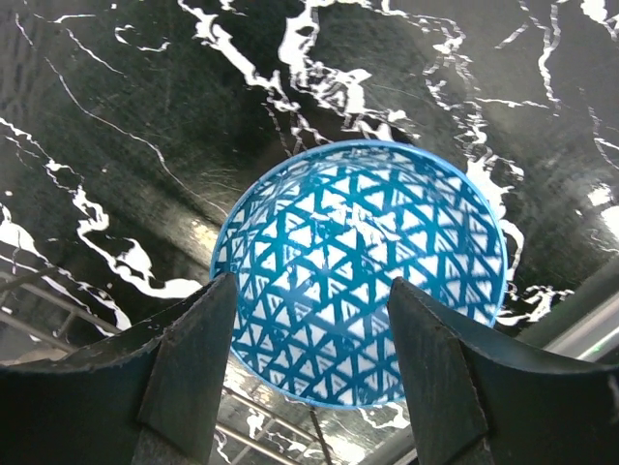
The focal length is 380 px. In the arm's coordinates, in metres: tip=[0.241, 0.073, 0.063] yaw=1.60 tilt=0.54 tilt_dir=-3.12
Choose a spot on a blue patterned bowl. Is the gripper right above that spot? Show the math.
Blue patterned bowl: at (353, 215)
Going straight down, the gripper lands at: (309, 254)
Error right in the picture ≈ 0.021 m
Error up in the picture ≈ 0.016 m
Picture right, in the arm's axes = (cos(yaw), sin(yaw)) = (cos(1.60), sin(1.60)) = (-0.029, 1.000)
Picture up, in the arm's axes = (-sin(yaw), cos(yaw)) = (-1.000, -0.029)
Move = error right × picture right + error up × picture up = 0.021 × (-0.029, 1.000) + 0.016 × (-1.000, -0.029) = (-0.017, 0.021) m
Target = tip + move = (0.241, 0.073) + (-0.017, 0.021) = (0.224, 0.094) m
Length of the move = √((-0.017)² + 0.021²) = 0.027 m
Lined up (within 0.02 m)? 0.027 ≥ 0.02, so no
